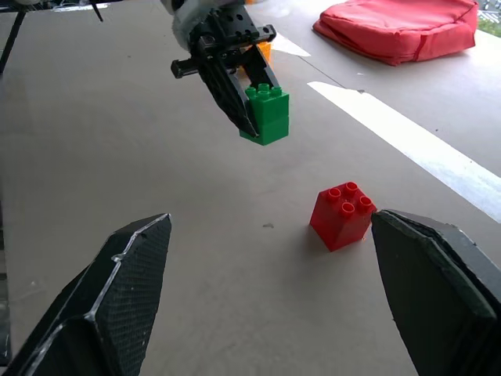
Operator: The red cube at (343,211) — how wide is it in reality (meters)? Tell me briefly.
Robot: The red cube at (343,211) has a width of 0.046 meters.
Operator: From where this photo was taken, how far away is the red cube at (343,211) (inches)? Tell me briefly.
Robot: The range from the camera to the red cube at (343,211) is 8.2 inches.
